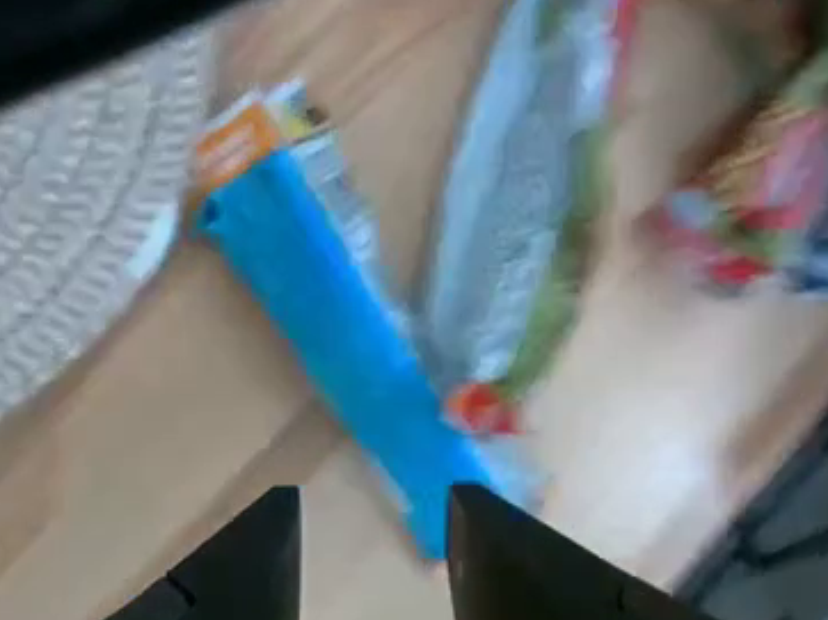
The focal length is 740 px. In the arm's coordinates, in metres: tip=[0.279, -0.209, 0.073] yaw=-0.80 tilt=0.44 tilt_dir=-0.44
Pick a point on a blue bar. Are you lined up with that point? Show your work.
Blue bar: pixel (341, 339)
Going straight down, the gripper lands at: (225, 414)
Offset right in the picture: about 0.027 m
Offset up in the picture: about 0.017 m
Picture right, in the arm's axes = (cos(yaw), sin(yaw)) = (cos(-0.80), sin(-0.80)) = (0.697, -0.717)
Picture up, in the arm's axes = (-sin(yaw), cos(yaw)) = (0.717, 0.697)
Move = offset right * picture right + offset up * picture up = 0.027 * (0.697, -0.717) + 0.017 * (0.717, 0.697) = (0.031, -0.008) m
Target = tip + move = (0.279, -0.209) + (0.031, -0.008) = (0.310, -0.217) m
Distance to move = sqrt(0.031^2 + (-0.008)^2) = 0.032 m
Lined up (within 0.02 m)? 0.032 >= 0.02, so no
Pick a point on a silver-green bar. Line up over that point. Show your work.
Silver-green bar: pixel (524, 225)
Going straight down, the gripper lands at: (225, 414)
Offset right in the picture: about 0.071 m
Offset up in the picture: about 0.043 m
Picture right, in the arm's axes = (cos(yaw), sin(yaw)) = (cos(-0.80), sin(-0.80)) = (0.697, -0.717)
Picture up, in the arm's axes = (-sin(yaw), cos(yaw)) = (0.717, 0.697)
Move = offset right * picture right + offset up * picture up = 0.071 * (0.697, -0.717) + 0.043 * (0.717, 0.697) = (0.080, -0.021) m
Target = tip + move = (0.279, -0.209) + (0.080, -0.021) = (0.359, -0.230) m
Distance to move = sqrt(0.080^2 + (-0.021)^2) = 0.083 m
Lined up before moving (within 0.02 m)? 0.083 >= 0.02, so no
